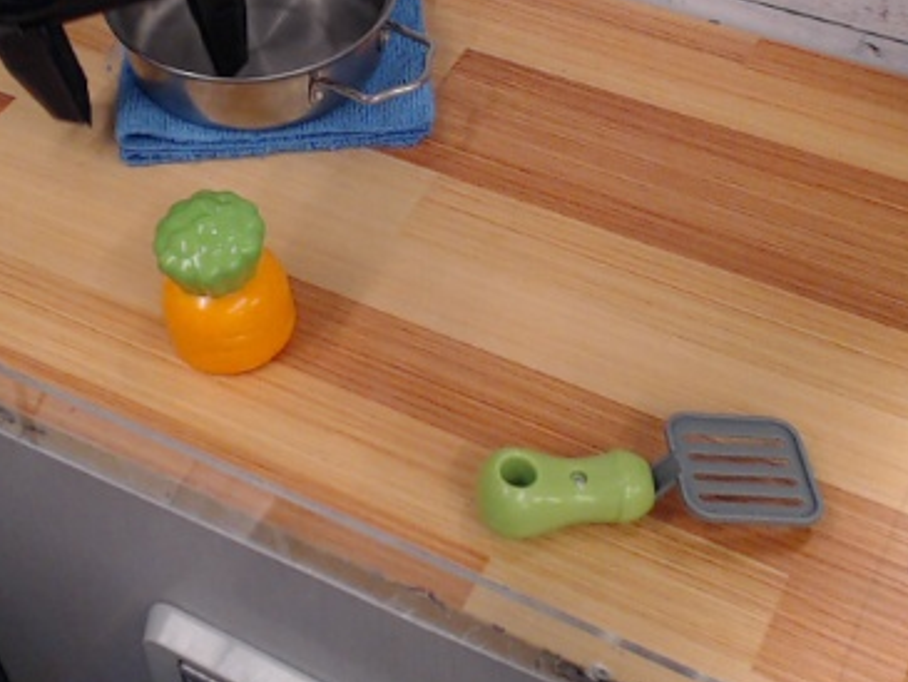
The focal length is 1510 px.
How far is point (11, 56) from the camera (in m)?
0.468
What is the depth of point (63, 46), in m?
0.501
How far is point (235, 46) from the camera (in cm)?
49.1
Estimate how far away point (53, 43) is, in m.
0.487
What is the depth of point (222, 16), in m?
0.478
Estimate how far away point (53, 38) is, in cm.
48.9
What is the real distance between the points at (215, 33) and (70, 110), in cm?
5.6
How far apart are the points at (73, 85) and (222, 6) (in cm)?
6.1
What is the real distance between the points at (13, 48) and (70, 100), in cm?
3.1
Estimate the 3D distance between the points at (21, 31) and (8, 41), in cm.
0.5
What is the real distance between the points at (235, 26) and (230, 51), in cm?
1.2
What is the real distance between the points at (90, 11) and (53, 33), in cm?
2.2
